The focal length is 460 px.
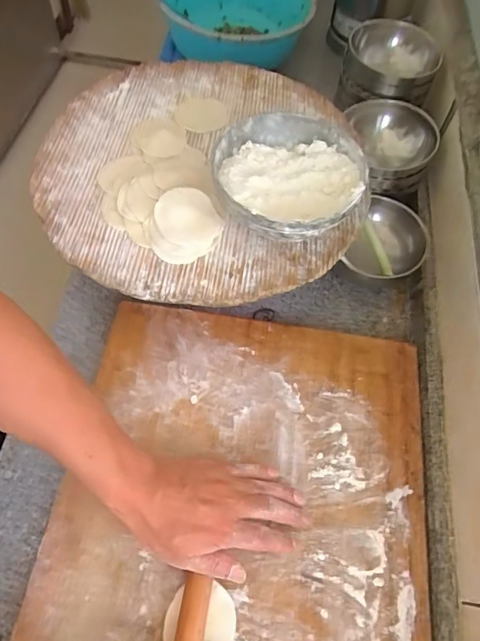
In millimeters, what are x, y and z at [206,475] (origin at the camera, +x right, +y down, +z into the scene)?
(-34, 157, 477)

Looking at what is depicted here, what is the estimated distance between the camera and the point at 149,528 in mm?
436

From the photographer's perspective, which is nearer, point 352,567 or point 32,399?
point 32,399

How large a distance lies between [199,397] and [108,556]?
0.603 feet

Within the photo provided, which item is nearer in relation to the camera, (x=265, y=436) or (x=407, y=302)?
(x=265, y=436)

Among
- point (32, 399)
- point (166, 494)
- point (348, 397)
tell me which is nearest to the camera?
point (32, 399)

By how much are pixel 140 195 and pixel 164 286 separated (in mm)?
121

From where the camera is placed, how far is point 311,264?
0.530m

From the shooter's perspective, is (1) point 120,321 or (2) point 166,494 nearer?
(2) point 166,494

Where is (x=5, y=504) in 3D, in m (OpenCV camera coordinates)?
(-0.254, 0.198, 0.514)

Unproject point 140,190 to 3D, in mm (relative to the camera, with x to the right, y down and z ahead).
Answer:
(-118, -155, 546)

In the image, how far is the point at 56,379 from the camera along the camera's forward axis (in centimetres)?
39.7

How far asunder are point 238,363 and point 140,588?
254 mm

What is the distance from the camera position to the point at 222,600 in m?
0.458

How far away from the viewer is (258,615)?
459 mm

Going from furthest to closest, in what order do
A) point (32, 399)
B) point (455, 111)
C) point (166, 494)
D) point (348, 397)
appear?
point (455, 111)
point (348, 397)
point (166, 494)
point (32, 399)

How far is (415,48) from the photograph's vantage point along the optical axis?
0.675 meters

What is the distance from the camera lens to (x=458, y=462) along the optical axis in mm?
501

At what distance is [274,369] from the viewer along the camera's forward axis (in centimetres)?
57.4

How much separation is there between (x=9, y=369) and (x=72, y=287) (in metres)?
0.290

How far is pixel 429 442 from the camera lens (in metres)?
0.531

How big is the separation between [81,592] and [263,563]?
17.9cm

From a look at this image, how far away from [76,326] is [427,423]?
1.501 feet
